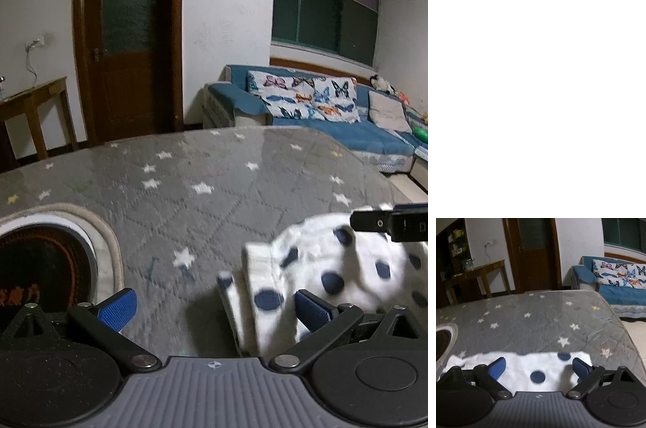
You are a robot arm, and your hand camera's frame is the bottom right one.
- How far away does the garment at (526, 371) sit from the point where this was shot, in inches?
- It's roughly 5.8 in from the lens.
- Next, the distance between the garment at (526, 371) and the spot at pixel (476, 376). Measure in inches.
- The distance is about 3.4 in.
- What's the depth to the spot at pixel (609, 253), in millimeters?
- 1684 mm from the camera.
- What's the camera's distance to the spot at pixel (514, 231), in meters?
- The depth is 1.608 m.
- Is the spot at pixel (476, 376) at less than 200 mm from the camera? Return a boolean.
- True
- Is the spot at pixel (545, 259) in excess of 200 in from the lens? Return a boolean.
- False
